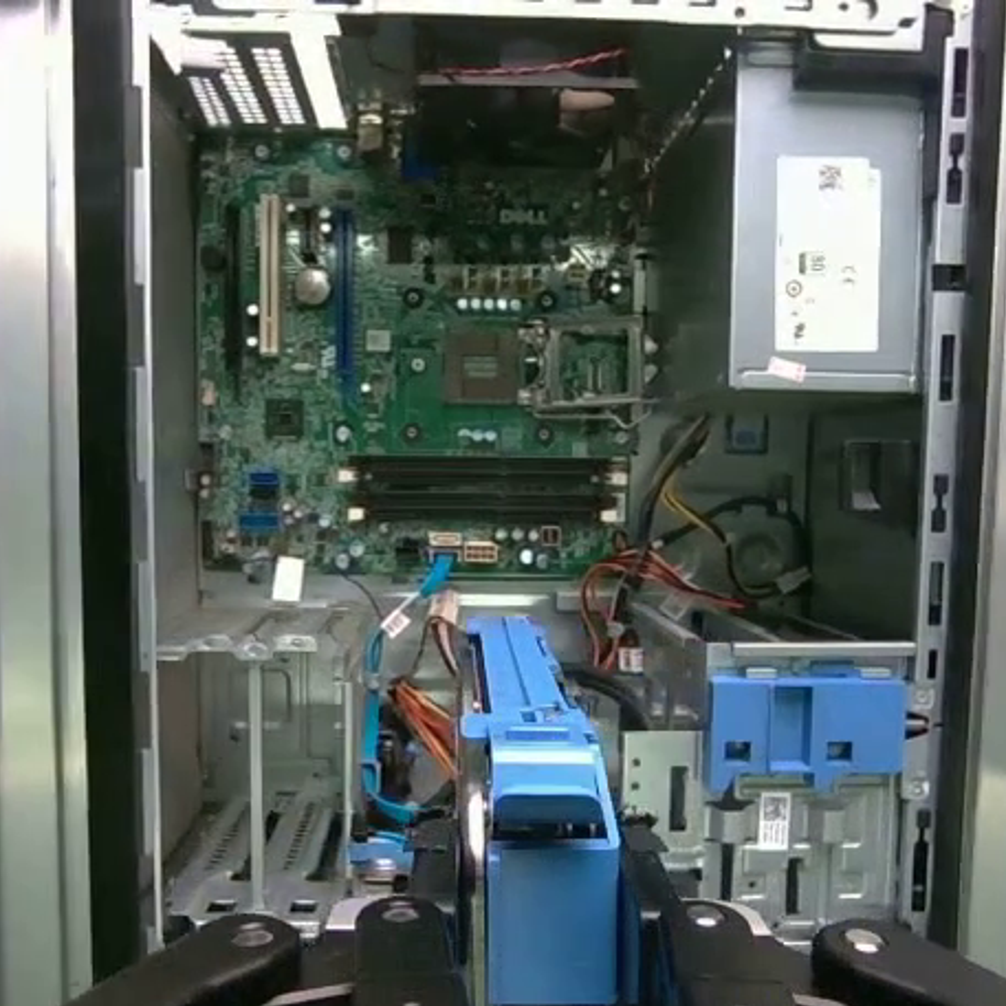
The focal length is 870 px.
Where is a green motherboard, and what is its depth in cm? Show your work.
Position in the image: (425, 351)
Edges: (201, 353), (645, 362)
Span in the image = √((645 − 201)² + (362 − 353)²) = 444 px
Actual span ≈ 24.4 cm
Distance from the camera = focal length × actual span / span in the image = 870 × 24.4 / 444 = 47.8 cm
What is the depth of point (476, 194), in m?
0.482
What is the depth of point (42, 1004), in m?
0.523
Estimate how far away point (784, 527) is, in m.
0.507
